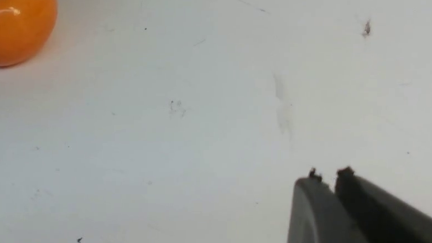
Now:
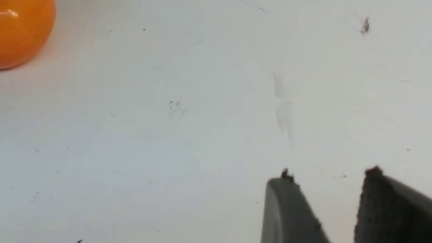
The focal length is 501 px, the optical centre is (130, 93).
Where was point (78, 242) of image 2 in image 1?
[78, 240]
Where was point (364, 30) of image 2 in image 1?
[365, 33]
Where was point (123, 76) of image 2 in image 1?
[124, 75]
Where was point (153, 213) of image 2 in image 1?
[153, 212]
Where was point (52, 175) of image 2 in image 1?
[52, 173]
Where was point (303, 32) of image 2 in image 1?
[305, 34]
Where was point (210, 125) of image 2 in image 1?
[210, 125]
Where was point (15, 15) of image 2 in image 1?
[17, 12]
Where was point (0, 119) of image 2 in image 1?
[0, 116]
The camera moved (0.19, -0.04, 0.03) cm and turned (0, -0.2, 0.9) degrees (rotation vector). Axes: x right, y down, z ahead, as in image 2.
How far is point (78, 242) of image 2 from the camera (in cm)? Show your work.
Match in image 1: (78, 240)
Lens distortion: small
With the camera's turn undone = (78, 240) rotated by (0, 0.2, -0.9) degrees = (82, 241)
Parallax in x = 82 - 78 = 4 px, too small to triangulate
Estimated depth ≈ 25.9 cm
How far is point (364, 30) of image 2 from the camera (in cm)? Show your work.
Match in image 1: (365, 33)
Lens distortion: small
With the camera's turn undone = (365, 33) rotated by (0, 0.2, -0.9) degrees = (366, 29)
Parallax in x = 366 - 364 = 2 px, too small to triangulate
Estimated depth ≈ 35.8 cm
